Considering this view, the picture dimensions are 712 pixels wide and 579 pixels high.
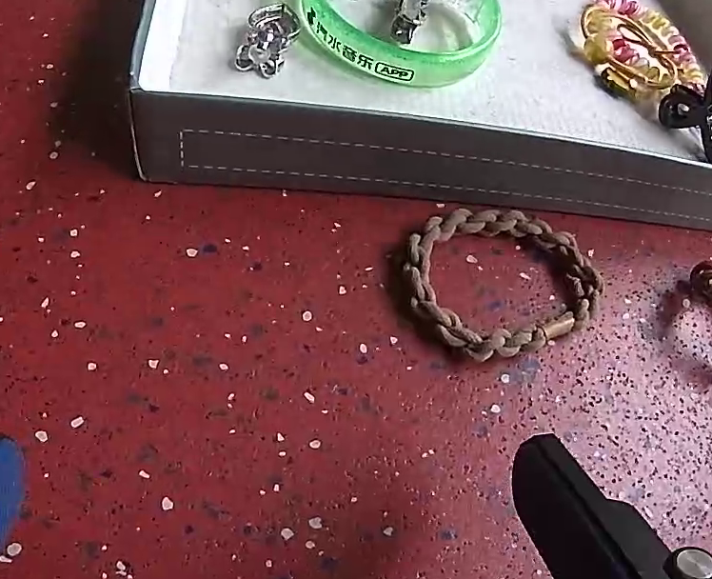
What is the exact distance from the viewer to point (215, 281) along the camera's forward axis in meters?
0.147

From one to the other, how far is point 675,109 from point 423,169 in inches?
5.47

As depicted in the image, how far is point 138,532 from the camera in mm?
114

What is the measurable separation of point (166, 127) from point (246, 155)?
0.023 metres

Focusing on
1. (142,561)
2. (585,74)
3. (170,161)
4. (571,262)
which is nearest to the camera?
(142,561)

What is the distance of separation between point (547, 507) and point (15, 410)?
0.385 ft

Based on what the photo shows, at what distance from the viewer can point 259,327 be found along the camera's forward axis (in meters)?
0.144

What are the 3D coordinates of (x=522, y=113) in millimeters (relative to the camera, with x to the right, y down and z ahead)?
(61, -62, 199)

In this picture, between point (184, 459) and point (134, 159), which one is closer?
point (184, 459)

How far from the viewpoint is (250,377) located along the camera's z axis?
0.137 meters

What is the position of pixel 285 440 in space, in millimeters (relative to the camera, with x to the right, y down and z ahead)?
(-16, 35, 132)

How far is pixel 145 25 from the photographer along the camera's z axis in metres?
0.139

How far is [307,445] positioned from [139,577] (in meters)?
0.049

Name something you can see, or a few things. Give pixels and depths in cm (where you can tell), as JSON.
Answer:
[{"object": "pink-yellow bead bracelet", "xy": [633, 42]}, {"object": "green bangle", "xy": [400, 23]}, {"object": "braided brown bracelet", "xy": [500, 294]}, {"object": "round red speckled table", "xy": [71, 380], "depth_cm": 12.7}, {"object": "grey tray", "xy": [490, 170], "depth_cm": 16.0}]

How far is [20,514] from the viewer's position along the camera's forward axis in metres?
0.109

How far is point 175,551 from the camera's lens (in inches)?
4.50

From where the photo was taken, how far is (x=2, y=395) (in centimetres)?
12.1

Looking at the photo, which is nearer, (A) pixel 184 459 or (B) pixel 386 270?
(A) pixel 184 459
